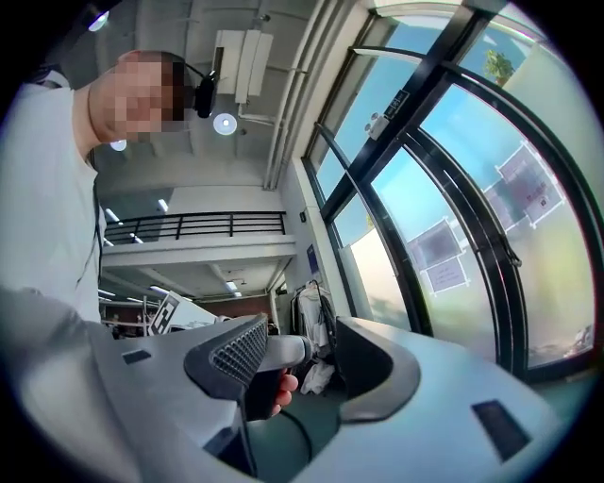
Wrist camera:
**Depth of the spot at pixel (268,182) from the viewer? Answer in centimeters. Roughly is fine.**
I'd say 399 cm.

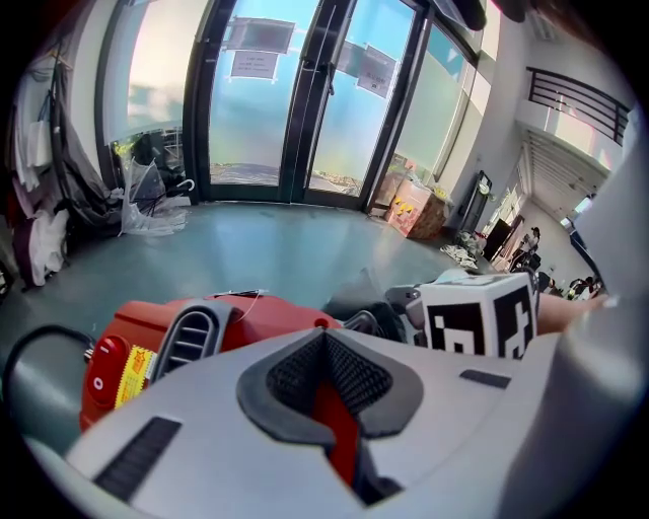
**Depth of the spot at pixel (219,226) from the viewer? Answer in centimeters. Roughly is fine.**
I'd say 87 cm.

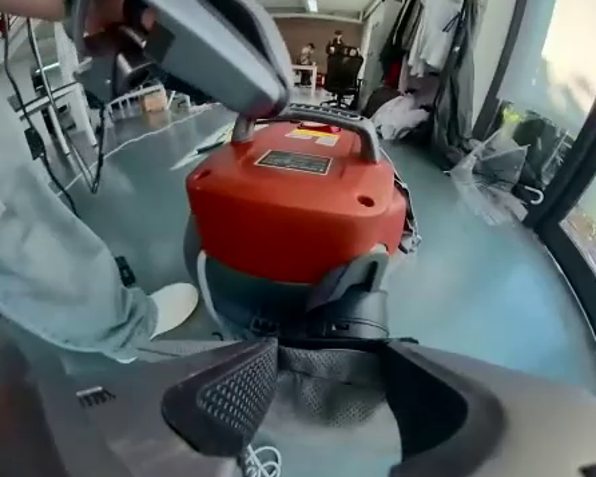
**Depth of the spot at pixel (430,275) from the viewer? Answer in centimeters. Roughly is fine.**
I'd say 59 cm.

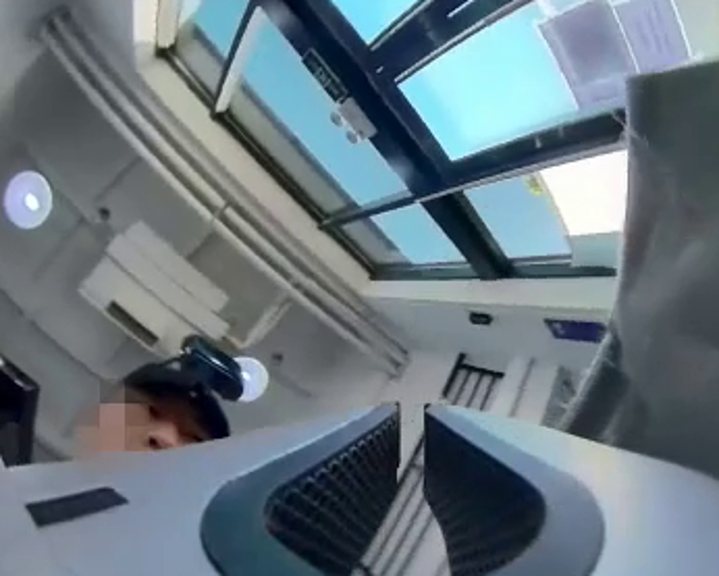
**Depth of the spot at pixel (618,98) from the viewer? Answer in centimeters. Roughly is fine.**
I'd say 88 cm.

